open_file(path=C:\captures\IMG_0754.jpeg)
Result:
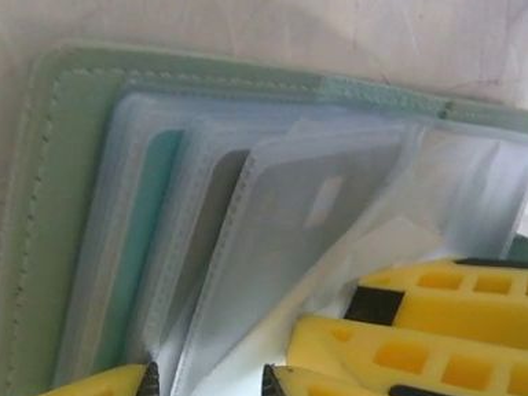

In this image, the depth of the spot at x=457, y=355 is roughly 4.2 inches.
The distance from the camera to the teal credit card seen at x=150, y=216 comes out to 3.1 inches.
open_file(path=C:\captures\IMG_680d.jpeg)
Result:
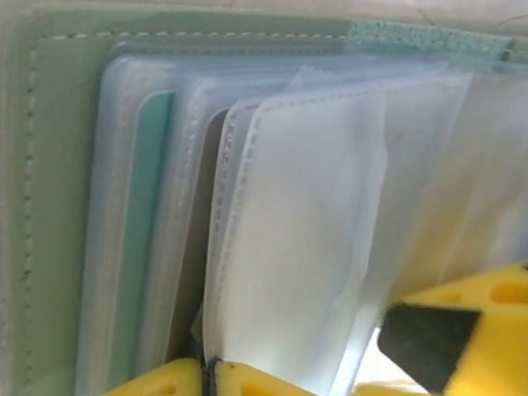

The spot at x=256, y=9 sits 3.3 inches from the camera.
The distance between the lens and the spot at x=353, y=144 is 3.9 inches.
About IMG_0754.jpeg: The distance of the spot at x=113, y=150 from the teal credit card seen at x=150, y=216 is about 0.5 inches.
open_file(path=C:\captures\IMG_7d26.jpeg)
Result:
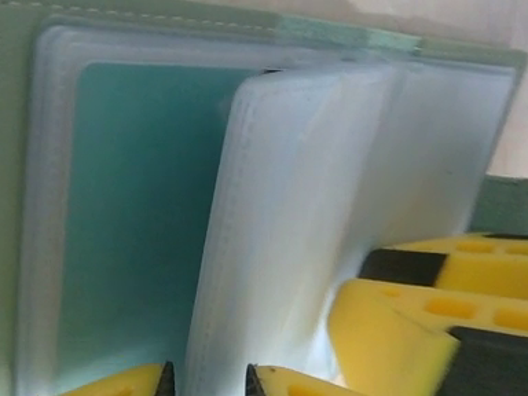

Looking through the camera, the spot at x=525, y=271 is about 5.6 inches away.
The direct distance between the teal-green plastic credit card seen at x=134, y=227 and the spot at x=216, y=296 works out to 0.8 inches.
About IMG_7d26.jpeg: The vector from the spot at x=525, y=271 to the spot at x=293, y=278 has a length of 2.4 inches.
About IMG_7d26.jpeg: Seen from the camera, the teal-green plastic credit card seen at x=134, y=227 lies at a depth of 3.9 inches.
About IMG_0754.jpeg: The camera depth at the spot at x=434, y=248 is 6.2 inches.
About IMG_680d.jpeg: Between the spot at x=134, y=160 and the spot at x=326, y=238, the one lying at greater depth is the spot at x=326, y=238.
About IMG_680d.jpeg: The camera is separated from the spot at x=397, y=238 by 5.1 inches.
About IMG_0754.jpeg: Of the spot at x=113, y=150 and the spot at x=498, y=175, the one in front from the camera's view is the spot at x=113, y=150.
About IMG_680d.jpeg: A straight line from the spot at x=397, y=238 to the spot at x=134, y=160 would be 3.0 inches long.
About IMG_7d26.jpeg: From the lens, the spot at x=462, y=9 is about 5.7 inches away.
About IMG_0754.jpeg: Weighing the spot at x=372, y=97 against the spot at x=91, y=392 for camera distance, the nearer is the spot at x=91, y=392.
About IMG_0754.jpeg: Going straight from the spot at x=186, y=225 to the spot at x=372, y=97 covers 2.3 inches.
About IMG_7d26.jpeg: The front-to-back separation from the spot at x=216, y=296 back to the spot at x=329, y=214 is 1.0 inches.
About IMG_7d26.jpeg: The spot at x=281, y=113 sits 3.9 inches from the camera.
